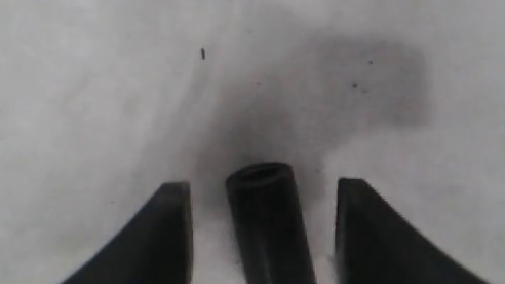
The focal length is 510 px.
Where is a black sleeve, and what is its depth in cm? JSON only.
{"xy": [270, 241], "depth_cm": 12.2}
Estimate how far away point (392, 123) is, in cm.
14.2
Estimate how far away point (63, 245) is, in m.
0.128
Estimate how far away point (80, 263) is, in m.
0.130
